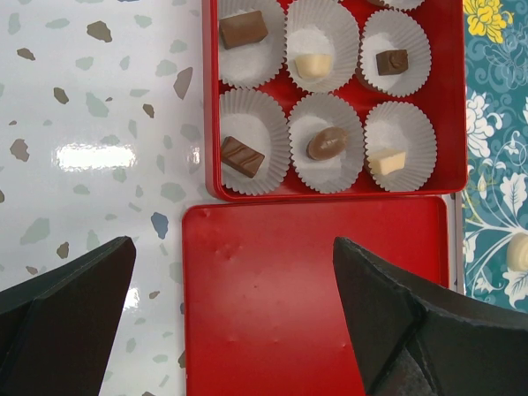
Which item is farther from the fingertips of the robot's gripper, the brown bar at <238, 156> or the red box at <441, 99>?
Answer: red box
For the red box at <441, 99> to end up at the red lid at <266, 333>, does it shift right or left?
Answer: left
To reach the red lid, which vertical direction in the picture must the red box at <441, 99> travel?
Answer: down
